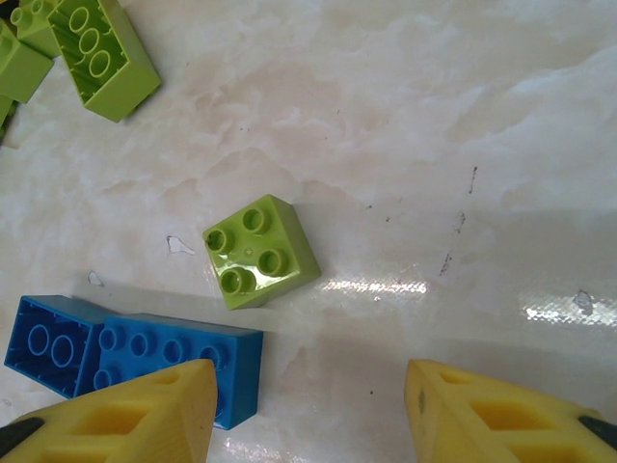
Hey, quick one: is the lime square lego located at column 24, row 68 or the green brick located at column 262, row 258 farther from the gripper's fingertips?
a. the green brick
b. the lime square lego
b. the lime square lego
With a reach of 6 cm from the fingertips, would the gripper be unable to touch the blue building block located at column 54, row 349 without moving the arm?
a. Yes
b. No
a. Yes
